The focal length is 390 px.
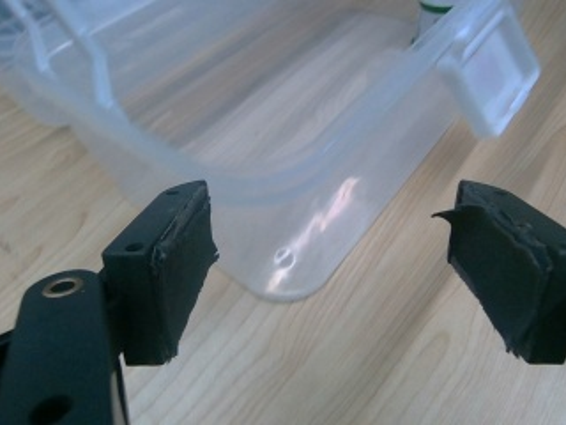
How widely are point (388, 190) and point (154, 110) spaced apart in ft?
0.683

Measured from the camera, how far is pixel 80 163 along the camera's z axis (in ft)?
0.977

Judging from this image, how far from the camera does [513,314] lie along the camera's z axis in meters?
0.077

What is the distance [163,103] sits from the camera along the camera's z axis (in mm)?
334

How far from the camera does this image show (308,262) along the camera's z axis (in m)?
0.217

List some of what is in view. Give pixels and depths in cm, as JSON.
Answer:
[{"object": "latch", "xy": [489, 75], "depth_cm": 19.6}]

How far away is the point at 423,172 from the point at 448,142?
36mm

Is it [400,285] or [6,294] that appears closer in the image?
[400,285]

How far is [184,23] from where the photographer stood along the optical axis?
1.388 ft

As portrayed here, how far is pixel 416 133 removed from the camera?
10.71 inches

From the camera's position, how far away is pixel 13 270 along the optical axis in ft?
0.798

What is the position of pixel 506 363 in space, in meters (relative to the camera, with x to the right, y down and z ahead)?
(0.104, 0.070, 0.171)

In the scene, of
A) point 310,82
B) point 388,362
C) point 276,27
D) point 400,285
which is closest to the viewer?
point 388,362

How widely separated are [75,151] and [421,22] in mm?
302

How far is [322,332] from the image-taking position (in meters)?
0.192

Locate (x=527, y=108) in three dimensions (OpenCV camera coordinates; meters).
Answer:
(0.181, -0.077, 0.273)

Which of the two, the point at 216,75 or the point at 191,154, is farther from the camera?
the point at 216,75

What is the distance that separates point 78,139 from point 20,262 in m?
0.116
